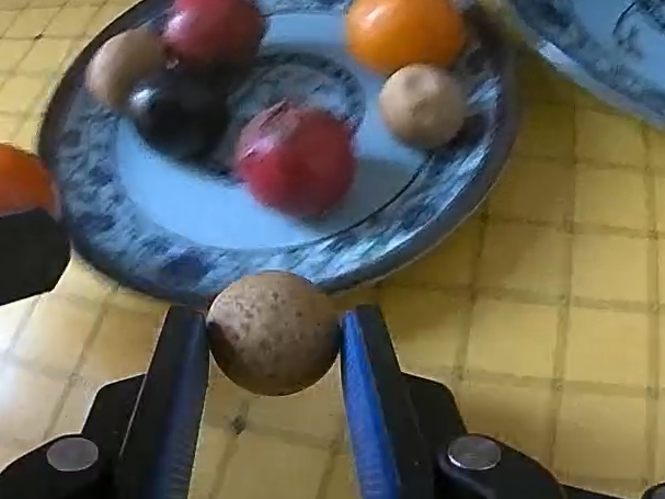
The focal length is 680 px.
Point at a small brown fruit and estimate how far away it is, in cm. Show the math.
Pixel: (274, 332)
Opposite edges: (216, 296), (328, 371)
Size in the image = sqrt((328 - 216)^2 + (371 - 296)^2) = 135 px
Real size ≈ 2.6 cm
Distance from the camera = focal length * real size / size in the image = 680 * 2.6 / 135 = 13.1 cm
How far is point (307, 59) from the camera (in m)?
0.227
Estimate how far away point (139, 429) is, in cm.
8.7
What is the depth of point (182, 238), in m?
0.186
